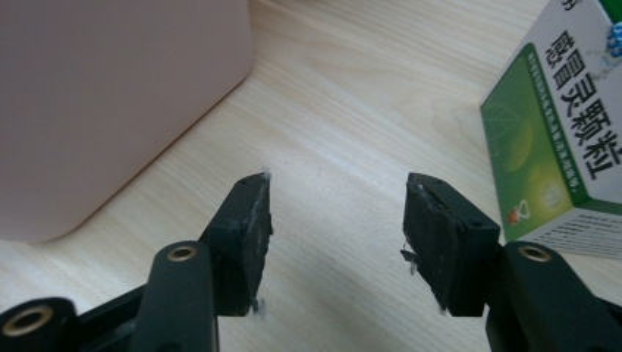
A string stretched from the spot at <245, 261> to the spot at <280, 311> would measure 61 mm.
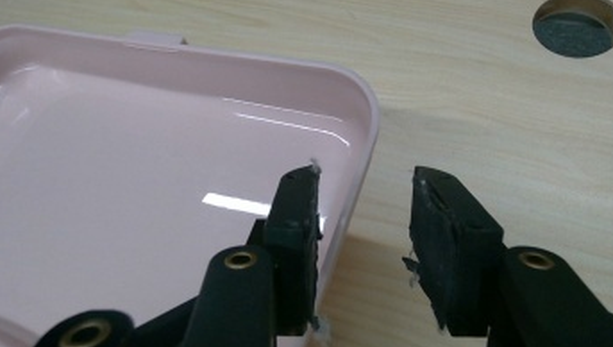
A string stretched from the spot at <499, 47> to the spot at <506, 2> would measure 35 mm.
